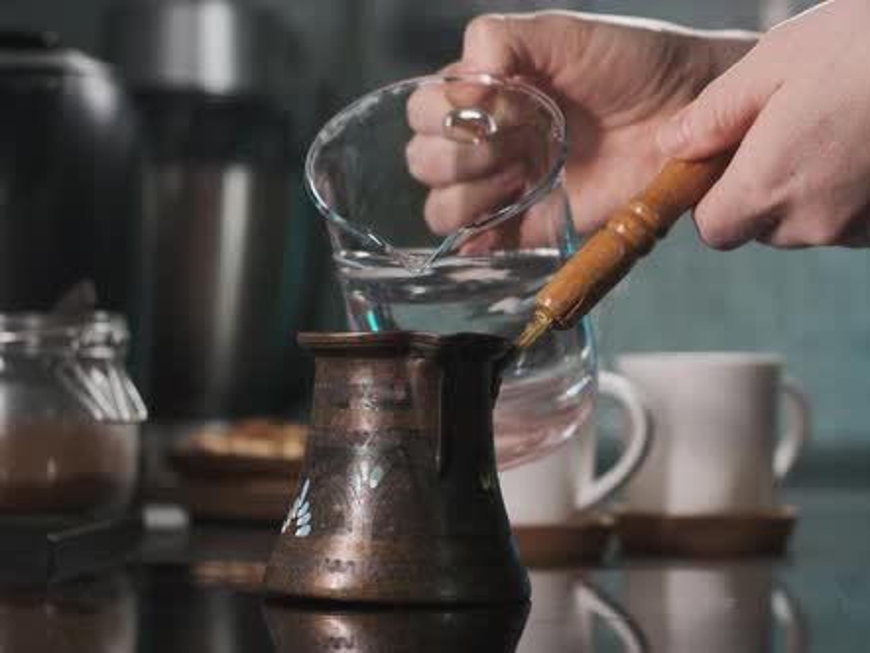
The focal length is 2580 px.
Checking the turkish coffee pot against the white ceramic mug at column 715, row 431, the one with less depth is the turkish coffee pot.
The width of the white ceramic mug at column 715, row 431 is ten centimetres.
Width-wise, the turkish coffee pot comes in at nine centimetres.
